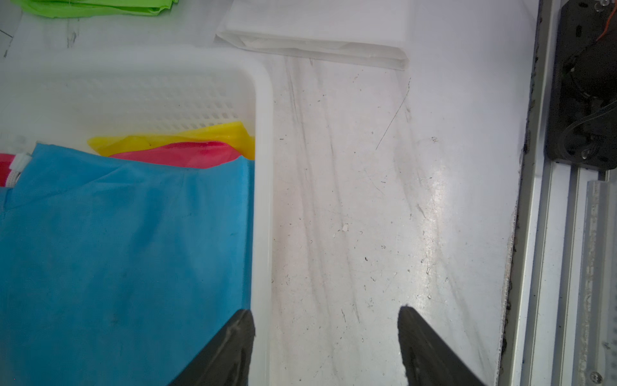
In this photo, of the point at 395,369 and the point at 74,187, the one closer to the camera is the point at 74,187.
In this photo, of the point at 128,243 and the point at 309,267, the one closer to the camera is the point at 128,243.
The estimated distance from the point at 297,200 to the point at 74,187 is 20.6 cm.
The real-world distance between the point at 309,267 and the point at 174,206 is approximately 14.6 cm.
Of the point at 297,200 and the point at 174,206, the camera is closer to the point at 174,206.
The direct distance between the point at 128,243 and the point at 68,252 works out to 4.8 cm.
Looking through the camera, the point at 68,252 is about 18.3 cm away.
